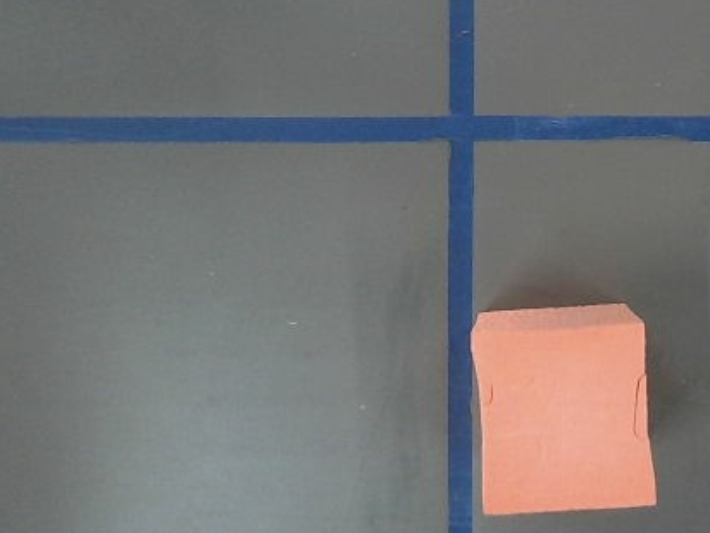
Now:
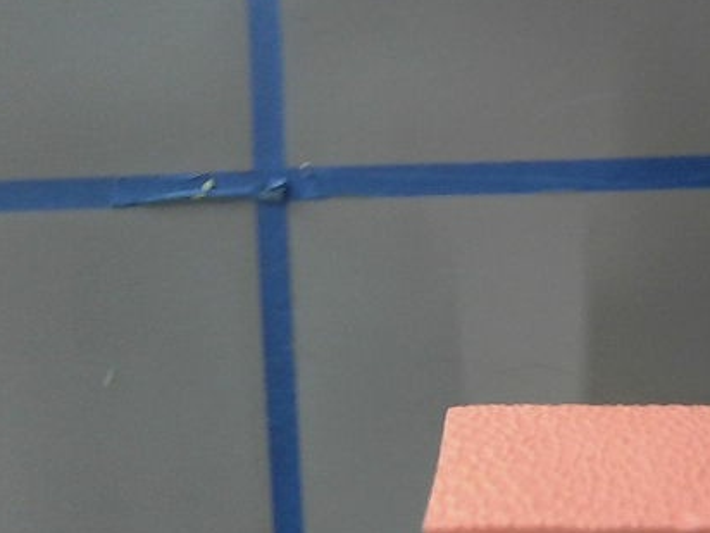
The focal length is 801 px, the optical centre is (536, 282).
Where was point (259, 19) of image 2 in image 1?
out of view
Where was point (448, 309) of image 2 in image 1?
out of view
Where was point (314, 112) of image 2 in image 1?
out of view
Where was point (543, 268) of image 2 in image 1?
[63, 200]
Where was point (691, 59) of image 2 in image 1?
[171, 45]
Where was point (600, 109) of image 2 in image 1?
[104, 80]
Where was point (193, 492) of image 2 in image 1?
out of view
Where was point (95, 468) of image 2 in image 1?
out of view
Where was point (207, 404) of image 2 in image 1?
out of view
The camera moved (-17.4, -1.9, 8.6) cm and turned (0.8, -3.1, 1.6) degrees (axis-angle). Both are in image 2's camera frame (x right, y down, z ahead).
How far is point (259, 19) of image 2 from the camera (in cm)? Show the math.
Same point in image 1: out of view, so can't triangulate
Depth by eye ≈ 24.1 cm
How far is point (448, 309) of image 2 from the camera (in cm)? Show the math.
Same point in image 1: out of view, so can't triangulate
Depth by eye ≈ 24.5 cm
